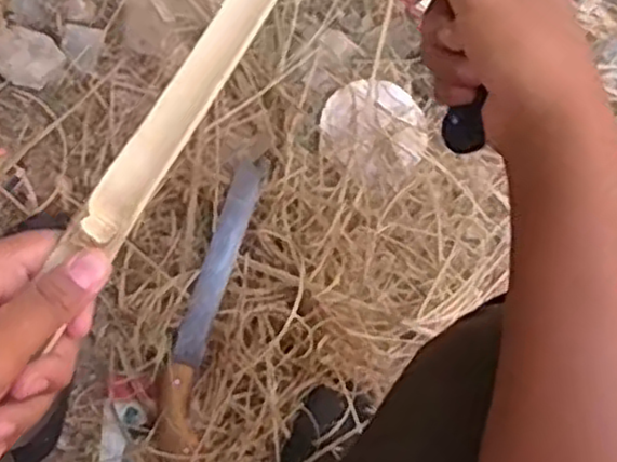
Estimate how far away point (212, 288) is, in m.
0.784
